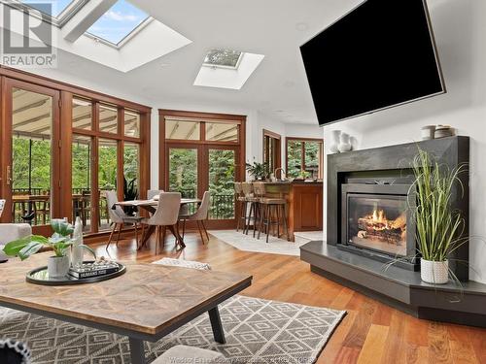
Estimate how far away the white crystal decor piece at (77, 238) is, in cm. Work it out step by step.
Edges: (77, 216), (77, 265)
Actual size ≈ 30.4 cm
Apparent size = 265 - 216 = 49 px
Focal length ≈ 360 px
Distance from the camera = focal length * actual size / apparent size = 360 * 30.4 / 49 = 223.3 cm
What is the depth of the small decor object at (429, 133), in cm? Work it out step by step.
Edges: (428, 125), (428, 140)
Actual size ≈ 12.2 cm
Apparent size = 140 - 125 = 15 px
Distance from the camera = focal length * actual size / apparent size = 360 * 12.2 / 15 = 292.8 cm
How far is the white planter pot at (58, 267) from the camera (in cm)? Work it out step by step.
Edges: (58, 256), (58, 278)
Actual size ≈ 13.3 cm
Apparent size = 278 - 256 = 22 px
Distance from the camera = focal length * actual size / apparent size = 360 * 13.3 / 22 = 217.6 cm
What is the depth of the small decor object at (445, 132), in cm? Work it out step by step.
Edges: (434, 132), (454, 129)
Actual size ≈ 16.2 cm
Apparent size = sqrt((454 - 434)^2 + (132 - 129)^2) = 20 px
Distance from the camera = focal length * actual size / apparent size = 360 * 16.2 / 20 = 291.6 cm
